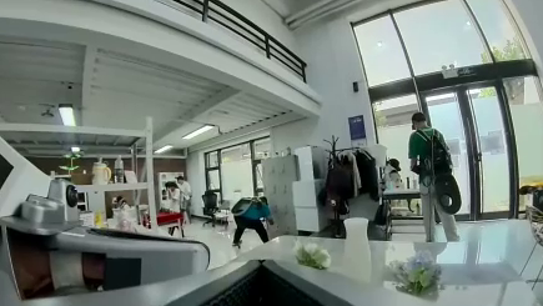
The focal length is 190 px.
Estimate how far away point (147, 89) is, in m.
2.498
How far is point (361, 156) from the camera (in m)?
3.099
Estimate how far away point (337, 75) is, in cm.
359.0
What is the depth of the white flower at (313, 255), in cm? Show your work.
Physical span ≈ 15.0 cm
Opposite edges: (293, 250), (329, 259)
Span in the image = √((329 - 293)² + (259 - 250)²) = 37 px
Distance = focal length × physical span / span in the image = 190 × 15.0 / 37 = 77.0 cm
